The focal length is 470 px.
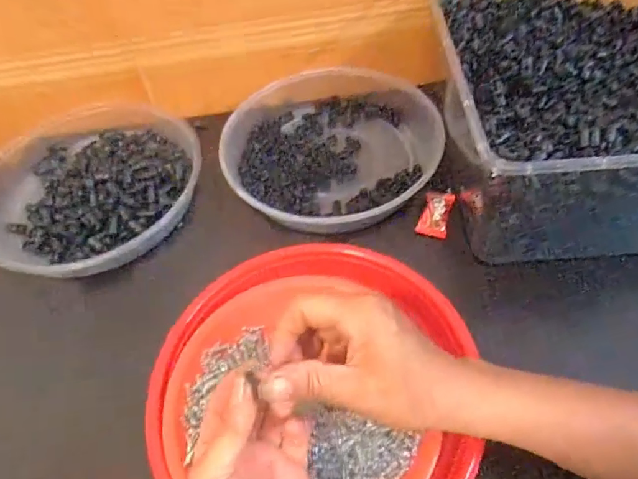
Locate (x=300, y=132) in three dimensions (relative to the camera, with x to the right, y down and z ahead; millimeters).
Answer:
(-22, -125, 542)

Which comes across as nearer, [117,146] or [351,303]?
[351,303]

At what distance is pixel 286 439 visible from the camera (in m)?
0.28

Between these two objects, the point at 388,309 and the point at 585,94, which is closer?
the point at 388,309

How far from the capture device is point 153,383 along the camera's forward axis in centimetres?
35.5

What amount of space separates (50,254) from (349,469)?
35.0 centimetres

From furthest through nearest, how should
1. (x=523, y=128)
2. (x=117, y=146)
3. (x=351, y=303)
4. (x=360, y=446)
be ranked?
(x=117, y=146)
(x=523, y=128)
(x=360, y=446)
(x=351, y=303)

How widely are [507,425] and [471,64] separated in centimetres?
33.4

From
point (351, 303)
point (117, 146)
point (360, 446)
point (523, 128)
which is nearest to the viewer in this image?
point (351, 303)

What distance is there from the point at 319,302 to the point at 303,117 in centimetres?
34.7

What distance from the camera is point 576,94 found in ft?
1.48

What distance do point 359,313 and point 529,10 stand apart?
0.39 metres

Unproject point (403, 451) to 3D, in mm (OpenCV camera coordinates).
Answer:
(56, 142, 311)

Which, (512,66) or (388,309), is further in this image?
(512,66)

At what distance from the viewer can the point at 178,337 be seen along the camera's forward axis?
377 mm

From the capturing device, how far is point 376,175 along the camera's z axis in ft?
1.62

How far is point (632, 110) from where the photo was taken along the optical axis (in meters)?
0.42

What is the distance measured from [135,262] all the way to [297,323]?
262mm

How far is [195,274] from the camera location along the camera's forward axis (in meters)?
0.48

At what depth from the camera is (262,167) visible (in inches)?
19.69

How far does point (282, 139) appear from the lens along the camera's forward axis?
53.5cm

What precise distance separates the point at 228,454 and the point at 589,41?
508 mm

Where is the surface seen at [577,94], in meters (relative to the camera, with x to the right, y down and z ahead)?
(0.250, -0.140, 0.450)
